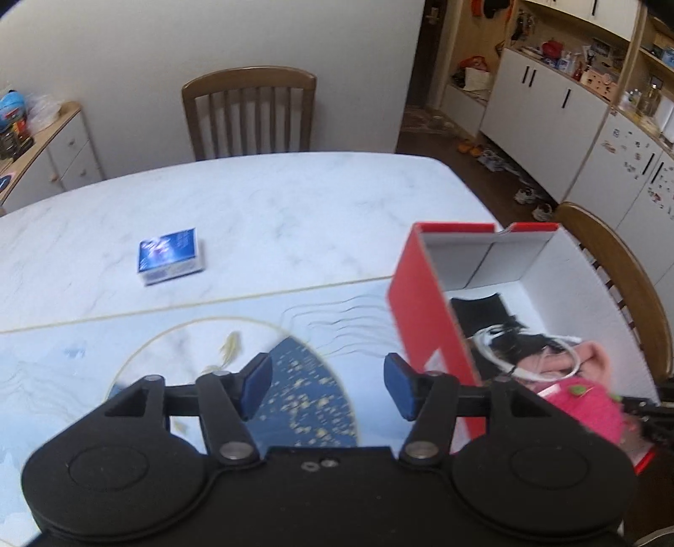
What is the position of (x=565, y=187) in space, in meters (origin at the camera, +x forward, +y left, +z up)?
(1.546, -1.518, 0.644)

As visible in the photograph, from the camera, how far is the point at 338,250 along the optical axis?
38.3 centimetres

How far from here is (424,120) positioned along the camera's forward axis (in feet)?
8.341

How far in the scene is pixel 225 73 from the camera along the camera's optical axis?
80.2 centimetres

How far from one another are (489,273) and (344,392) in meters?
0.217

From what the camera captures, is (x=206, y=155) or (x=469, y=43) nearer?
(x=206, y=155)

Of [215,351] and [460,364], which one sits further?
[215,351]

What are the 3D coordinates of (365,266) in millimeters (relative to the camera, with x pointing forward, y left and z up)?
(371, -41, 24)

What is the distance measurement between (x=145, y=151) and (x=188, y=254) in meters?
1.008

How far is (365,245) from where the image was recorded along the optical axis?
39.2cm

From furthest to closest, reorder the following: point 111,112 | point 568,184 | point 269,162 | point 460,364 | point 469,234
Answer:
1. point 568,184
2. point 111,112
3. point 269,162
4. point 469,234
5. point 460,364

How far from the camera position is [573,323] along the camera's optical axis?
283mm

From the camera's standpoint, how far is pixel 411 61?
97.6cm

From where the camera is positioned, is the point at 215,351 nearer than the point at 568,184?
Yes

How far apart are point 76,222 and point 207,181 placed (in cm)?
24.4

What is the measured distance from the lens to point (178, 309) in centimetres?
31.3

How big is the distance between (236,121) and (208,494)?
3.854ft

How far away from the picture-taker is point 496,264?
328 millimetres

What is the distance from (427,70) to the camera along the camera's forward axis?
94.22 inches

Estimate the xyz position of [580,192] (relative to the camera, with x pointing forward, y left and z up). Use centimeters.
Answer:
(143.4, -154.9, 59.2)

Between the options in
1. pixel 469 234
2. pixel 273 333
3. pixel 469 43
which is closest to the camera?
pixel 469 234

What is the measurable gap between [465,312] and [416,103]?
3104 millimetres

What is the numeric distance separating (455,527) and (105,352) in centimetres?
35.2
